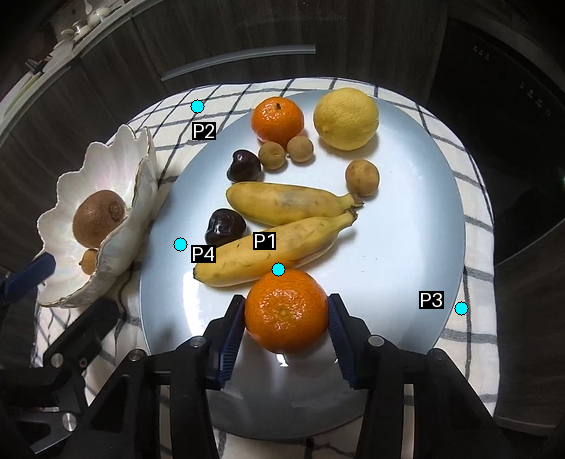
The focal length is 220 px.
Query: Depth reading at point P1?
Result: Close to 122 mm.
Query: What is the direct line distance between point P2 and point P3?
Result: It's about 395 mm.
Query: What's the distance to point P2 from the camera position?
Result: It's 261 mm away.
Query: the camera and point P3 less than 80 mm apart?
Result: no
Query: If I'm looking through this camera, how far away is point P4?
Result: Its depth is about 153 mm.
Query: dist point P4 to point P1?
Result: Roughly 83 mm.
